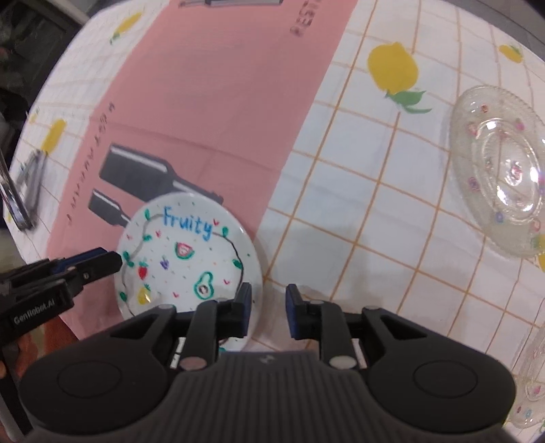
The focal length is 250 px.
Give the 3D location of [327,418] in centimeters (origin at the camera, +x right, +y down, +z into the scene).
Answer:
(1.1, 3.6, 3.8)

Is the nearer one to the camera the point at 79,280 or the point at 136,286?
the point at 79,280

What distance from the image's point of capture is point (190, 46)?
0.24 metres

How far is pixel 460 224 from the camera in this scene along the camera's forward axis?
0.15m

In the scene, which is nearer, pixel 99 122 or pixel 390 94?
pixel 390 94

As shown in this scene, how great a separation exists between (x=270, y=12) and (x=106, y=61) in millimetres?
287

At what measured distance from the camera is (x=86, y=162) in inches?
10.54

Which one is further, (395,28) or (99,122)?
(99,122)

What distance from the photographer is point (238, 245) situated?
188mm

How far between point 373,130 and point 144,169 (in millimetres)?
215

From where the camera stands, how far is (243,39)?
21.9 centimetres

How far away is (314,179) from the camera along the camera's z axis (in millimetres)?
187

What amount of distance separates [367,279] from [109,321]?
267 mm

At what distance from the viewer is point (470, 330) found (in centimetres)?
14.2

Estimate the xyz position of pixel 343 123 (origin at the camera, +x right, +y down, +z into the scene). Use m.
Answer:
(0.059, -0.084, 0.184)

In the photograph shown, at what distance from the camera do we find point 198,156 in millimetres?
216

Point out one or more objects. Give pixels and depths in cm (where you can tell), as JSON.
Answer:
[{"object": "lemon-print tablecloth", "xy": [341, 204], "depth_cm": 18.0}, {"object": "clear glass plate", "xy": [501, 170]}]

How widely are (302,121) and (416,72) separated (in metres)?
0.12
